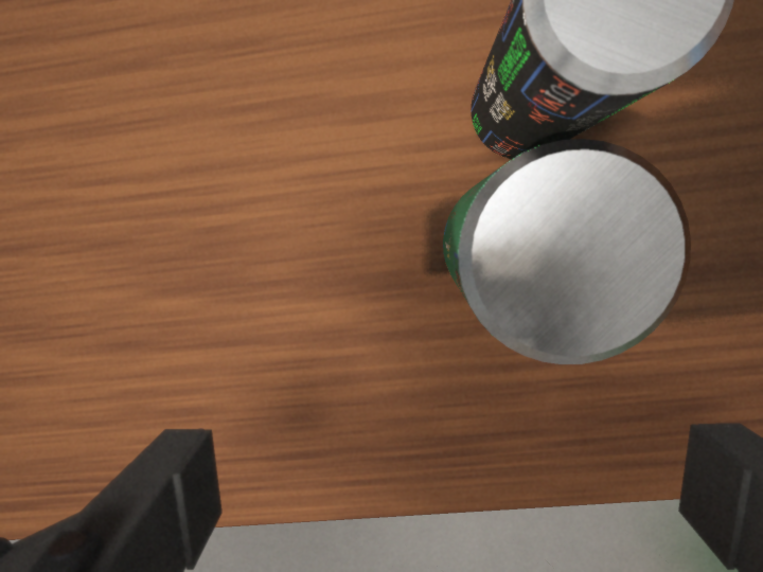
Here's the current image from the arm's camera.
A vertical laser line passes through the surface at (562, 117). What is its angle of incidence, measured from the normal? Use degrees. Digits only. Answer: 90
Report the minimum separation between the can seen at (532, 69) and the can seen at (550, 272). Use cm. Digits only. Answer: 0.7
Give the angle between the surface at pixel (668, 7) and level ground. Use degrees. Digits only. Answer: 0
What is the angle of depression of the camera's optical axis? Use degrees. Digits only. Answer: 81
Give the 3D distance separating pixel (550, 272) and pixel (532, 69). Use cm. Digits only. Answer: 6.1
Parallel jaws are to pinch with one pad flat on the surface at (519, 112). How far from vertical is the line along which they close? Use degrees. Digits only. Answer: 90
